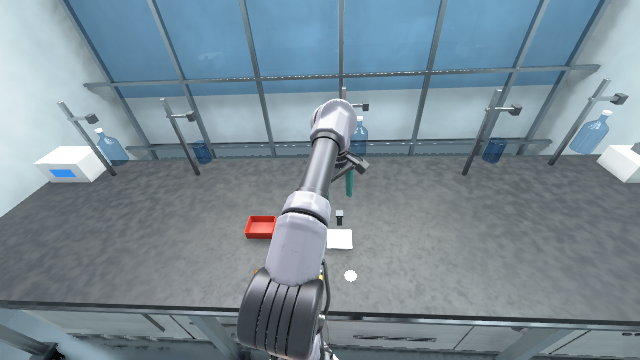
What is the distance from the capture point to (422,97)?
2.744 meters

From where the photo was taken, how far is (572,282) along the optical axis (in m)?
1.096

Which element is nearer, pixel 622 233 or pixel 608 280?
pixel 608 280

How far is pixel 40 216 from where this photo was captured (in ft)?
5.191

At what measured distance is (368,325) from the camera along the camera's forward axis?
1.452 meters

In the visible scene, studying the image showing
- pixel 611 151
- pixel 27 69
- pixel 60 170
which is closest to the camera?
pixel 611 151

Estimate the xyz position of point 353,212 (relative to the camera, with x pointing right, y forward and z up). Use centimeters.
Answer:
(19.6, 147.0, -19.0)

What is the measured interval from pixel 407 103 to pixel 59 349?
12.527 ft

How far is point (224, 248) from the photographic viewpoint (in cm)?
132.6

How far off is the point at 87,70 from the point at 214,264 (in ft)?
10.401

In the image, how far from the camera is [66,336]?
1879 millimetres

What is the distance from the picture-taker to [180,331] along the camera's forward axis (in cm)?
168.9

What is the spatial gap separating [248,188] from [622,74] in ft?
11.090

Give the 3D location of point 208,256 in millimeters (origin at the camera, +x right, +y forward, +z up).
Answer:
(-574, 1294, -394)

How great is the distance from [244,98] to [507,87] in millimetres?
2919

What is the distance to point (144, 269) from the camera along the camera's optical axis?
4.119ft

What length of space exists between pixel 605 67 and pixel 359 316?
3304 mm

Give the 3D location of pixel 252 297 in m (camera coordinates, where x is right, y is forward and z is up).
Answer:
(-0.090, 0.335, -0.157)

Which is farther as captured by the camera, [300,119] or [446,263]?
[300,119]

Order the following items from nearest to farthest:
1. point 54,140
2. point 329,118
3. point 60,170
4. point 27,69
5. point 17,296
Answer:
point 329,118
point 17,296
point 60,170
point 27,69
point 54,140

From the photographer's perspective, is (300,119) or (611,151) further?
(300,119)

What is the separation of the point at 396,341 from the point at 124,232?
69.76 inches

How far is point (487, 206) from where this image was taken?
1452mm
